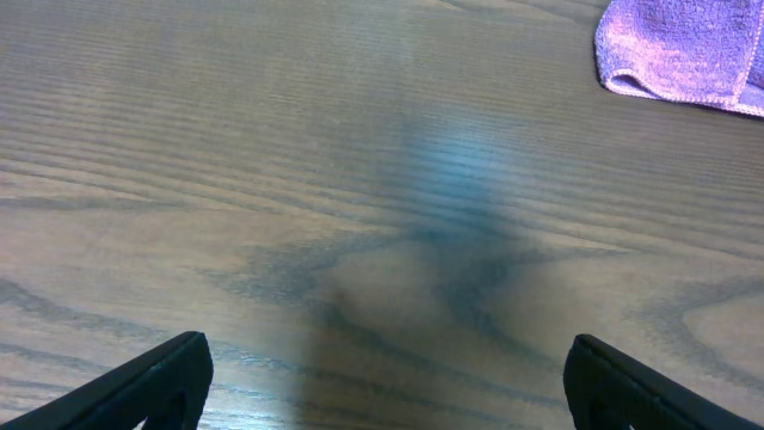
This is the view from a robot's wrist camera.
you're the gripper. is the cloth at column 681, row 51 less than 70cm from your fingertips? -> yes
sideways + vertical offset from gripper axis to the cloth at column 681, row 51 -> right 20.2cm, then up 5.7cm
